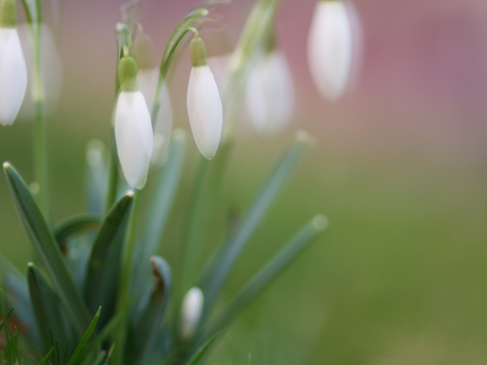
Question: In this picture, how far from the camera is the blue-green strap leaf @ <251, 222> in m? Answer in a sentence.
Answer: The camera is 0.149m from the blue-green strap leaf @ <251, 222>.

